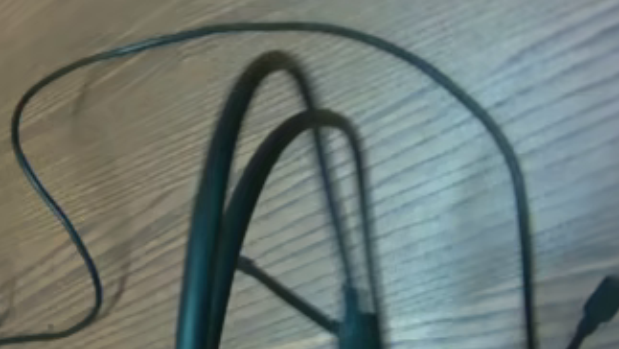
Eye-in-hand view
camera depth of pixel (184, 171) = 0.421 m
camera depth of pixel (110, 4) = 0.450 m
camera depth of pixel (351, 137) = 0.386 m
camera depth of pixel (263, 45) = 0.408 m
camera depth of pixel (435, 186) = 0.369 m
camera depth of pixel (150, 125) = 0.432 m
